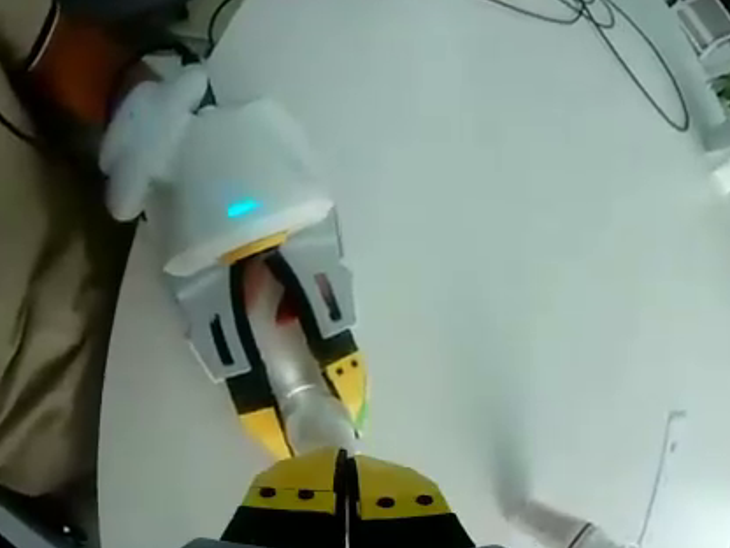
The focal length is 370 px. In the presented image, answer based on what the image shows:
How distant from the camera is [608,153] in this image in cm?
36.0

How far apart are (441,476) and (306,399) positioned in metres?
0.128

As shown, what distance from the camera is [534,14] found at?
15.38 inches

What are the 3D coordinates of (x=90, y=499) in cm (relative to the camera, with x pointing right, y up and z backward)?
(-21.4, -17.8, -19.1)

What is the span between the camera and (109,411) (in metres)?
0.188

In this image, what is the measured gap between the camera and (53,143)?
0.218 metres

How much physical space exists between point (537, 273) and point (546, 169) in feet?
0.354

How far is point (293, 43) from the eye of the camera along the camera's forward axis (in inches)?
10.84

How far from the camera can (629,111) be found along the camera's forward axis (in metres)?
0.405

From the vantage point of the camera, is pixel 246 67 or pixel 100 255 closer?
pixel 100 255

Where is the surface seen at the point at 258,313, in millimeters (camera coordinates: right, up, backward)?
(-64, -24, -219)

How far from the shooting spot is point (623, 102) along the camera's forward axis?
406mm

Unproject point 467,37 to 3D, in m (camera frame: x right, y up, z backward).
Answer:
(0.112, 0.255, -0.334)

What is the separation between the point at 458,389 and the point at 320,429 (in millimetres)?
122

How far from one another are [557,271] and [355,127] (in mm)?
210

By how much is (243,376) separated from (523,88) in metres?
0.378

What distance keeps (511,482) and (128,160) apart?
32.1cm

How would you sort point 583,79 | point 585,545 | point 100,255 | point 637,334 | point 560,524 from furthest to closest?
point 583,79
point 637,334
point 100,255
point 560,524
point 585,545

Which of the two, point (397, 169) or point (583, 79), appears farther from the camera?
point (583, 79)

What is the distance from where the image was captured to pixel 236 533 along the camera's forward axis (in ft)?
0.206

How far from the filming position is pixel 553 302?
11.46 inches

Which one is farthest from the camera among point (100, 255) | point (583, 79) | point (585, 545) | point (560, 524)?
point (583, 79)

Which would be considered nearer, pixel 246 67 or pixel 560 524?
pixel 560 524
